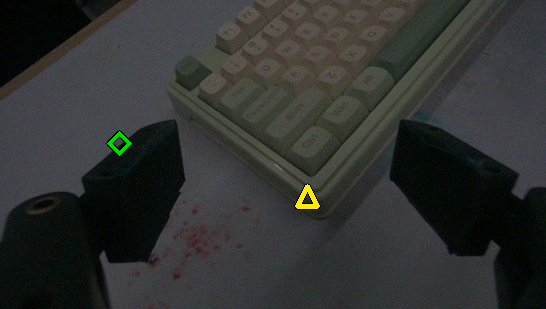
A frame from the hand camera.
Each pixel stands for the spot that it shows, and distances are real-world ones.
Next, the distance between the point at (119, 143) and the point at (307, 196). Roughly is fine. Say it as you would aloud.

Seventeen centimetres.

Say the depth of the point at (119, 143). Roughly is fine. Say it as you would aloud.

Twenty-two centimetres.

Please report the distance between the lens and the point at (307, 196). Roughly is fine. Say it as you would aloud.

Thirteen centimetres.

